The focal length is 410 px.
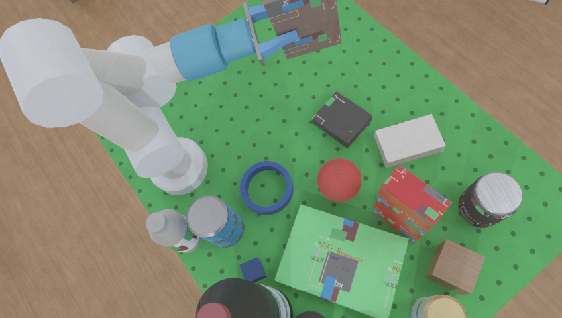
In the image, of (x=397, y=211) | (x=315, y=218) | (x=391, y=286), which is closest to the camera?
(x=397, y=211)

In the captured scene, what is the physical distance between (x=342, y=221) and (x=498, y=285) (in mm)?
261

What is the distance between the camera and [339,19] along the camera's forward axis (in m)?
0.865

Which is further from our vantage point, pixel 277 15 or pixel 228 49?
pixel 228 49

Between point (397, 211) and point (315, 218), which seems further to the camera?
point (315, 218)

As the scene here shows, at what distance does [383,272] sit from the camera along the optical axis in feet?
2.167

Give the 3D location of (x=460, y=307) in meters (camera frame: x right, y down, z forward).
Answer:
(0.231, 0.190, 0.528)

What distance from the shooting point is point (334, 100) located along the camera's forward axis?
0.774 m

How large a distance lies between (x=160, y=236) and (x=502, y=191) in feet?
1.705

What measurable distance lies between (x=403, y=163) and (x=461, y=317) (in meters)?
0.291

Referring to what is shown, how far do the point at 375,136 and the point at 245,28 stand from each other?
1.007 ft

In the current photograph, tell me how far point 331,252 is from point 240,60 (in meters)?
0.439

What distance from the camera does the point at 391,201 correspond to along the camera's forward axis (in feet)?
1.931

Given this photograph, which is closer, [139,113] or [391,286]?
[139,113]

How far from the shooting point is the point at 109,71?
515 mm

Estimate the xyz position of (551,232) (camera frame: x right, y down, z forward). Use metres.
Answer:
(0.438, 0.120, 0.667)

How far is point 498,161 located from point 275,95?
427mm

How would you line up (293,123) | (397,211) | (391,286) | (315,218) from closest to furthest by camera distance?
(397,211)
(391,286)
(315,218)
(293,123)

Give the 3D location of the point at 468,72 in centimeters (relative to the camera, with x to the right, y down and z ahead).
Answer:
(72.4, -33.3, 158.3)

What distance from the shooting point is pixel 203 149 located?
806mm

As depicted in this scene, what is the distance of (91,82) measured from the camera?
1.450 feet

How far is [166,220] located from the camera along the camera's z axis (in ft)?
2.071

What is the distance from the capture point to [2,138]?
5.856ft
